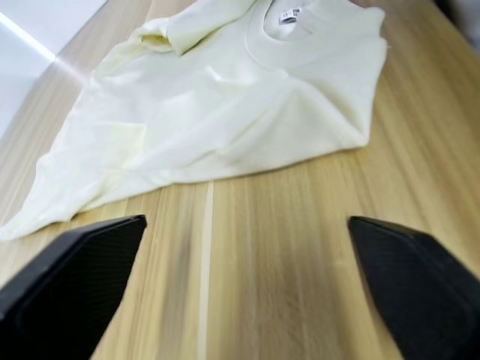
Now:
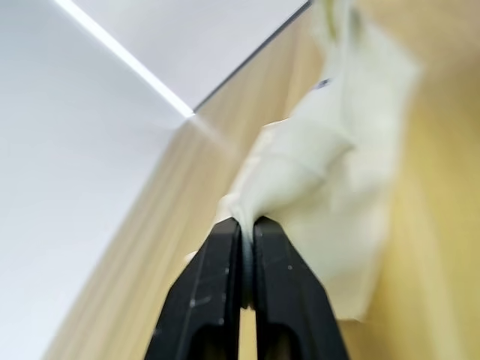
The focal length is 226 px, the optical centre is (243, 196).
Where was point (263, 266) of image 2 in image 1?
on the gripper
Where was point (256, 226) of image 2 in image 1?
on the gripper
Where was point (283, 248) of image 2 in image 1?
on the gripper
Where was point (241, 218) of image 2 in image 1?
moved
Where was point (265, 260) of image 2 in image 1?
on the gripper
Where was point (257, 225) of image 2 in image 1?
on the gripper
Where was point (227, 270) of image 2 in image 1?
on the gripper
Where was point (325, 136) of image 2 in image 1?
moved
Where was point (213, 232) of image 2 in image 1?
on the gripper
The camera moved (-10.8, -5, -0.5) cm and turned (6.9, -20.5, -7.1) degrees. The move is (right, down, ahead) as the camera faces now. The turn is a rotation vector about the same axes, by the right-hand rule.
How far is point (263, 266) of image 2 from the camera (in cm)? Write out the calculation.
Match in image 1: it moves with the camera, so can't triangulate
Depth ≈ 6.4 cm
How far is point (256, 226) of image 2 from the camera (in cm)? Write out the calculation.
Match in image 1: it moves with the camera, so can't triangulate
Depth ≈ 8.6 cm
